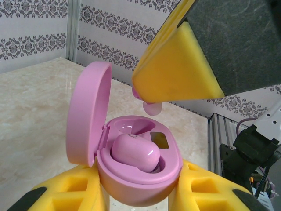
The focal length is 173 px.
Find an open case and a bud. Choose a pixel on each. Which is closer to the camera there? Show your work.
Open case: at (88, 119), depth ≈ 6.8 cm
Bud: at (152, 107), depth ≈ 9.6 cm
Depths: 6.8 < 9.6
Answer: open case
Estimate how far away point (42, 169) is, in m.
0.336
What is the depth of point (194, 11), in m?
0.061
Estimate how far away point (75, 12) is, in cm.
74.9
